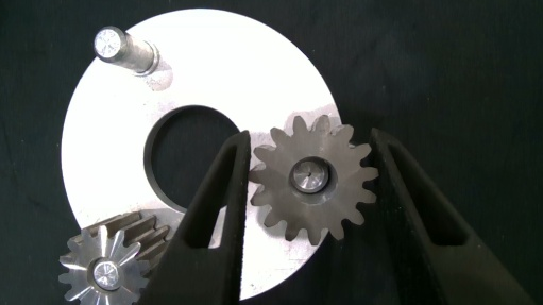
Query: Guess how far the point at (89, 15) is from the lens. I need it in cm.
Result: Around 17.4 centimeters.
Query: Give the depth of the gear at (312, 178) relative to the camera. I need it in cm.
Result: Around 12.1 centimeters.
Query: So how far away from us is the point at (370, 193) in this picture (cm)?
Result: Around 11.1 centimeters.
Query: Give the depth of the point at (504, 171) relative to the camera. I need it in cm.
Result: Around 14.8 centimeters.
